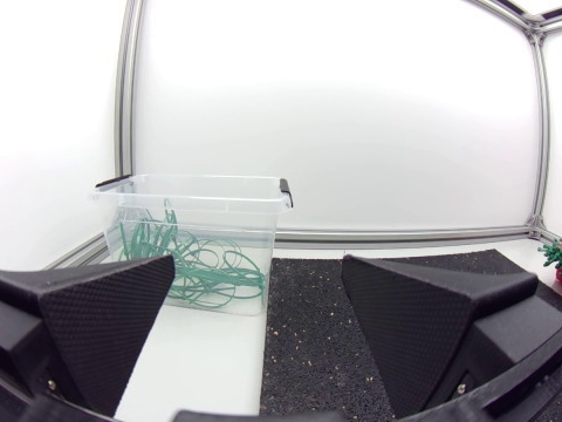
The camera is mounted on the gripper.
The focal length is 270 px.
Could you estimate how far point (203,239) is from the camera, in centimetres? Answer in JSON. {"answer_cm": 31.8}
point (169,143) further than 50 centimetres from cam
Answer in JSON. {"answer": true}
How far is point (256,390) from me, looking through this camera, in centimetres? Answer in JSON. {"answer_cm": 23.0}
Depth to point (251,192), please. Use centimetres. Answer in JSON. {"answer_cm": 47.0}
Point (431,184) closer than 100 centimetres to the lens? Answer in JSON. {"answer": true}
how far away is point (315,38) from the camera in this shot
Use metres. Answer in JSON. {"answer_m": 0.531}
